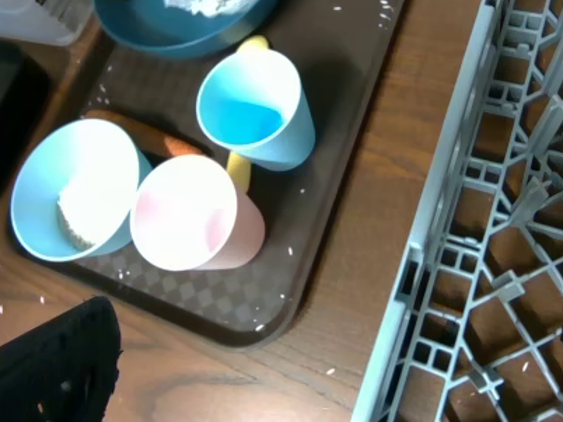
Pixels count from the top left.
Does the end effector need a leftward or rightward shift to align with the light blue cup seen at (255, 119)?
left
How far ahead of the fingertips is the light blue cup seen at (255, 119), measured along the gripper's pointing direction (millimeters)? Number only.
276
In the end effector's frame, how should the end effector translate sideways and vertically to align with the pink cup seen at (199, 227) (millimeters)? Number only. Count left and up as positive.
[109, -124]
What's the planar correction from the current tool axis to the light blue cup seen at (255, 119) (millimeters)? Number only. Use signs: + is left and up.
[64, -46]
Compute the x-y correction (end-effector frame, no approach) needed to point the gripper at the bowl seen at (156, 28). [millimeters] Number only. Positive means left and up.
[181, 9]
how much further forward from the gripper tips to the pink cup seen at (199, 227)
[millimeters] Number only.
239
